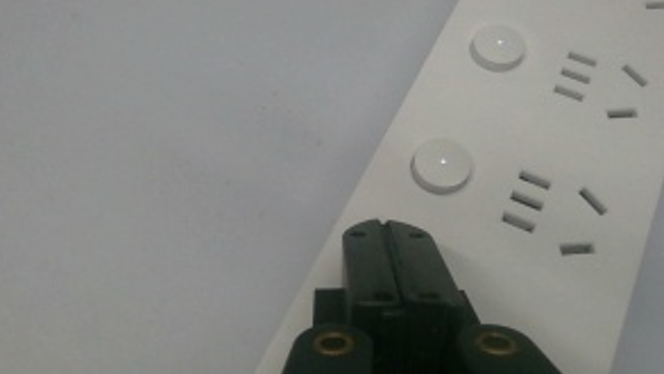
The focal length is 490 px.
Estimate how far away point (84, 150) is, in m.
0.17
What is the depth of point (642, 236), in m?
0.12
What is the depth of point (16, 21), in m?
0.20
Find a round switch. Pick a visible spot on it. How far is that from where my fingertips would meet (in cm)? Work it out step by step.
Where the fingertips would meet: at (367, 262), depth ≈ 11.2 cm
Round switch: at (440, 164), depth ≈ 12.9 cm
Ahead = object depth − fingertip depth = 12.9 − 11.2 = 1.7 cm
Right of the fingertips ≈ 2.1 cm
Down from the fingertips ≈ -2.5 cm
Total distance = √(ahead² + right² + down²) = √(1.7² + 2.1² + (-2.5)²) = 3.7 cm
